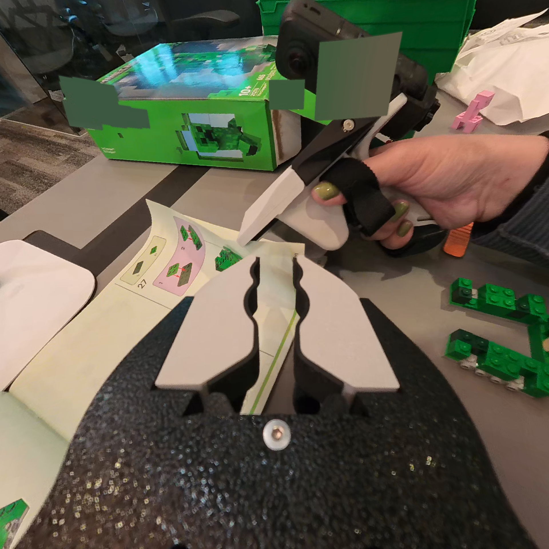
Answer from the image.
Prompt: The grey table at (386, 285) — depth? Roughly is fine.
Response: It's roughly 19cm from the lens.

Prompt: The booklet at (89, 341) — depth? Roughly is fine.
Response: It's roughly 18cm from the lens.

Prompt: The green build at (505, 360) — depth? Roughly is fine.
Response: It's roughly 13cm from the lens.

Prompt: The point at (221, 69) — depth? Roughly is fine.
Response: It's roughly 27cm from the lens.

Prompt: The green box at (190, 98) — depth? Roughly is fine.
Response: It's roughly 24cm from the lens.

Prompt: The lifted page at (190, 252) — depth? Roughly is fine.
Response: It's roughly 22cm from the lens.

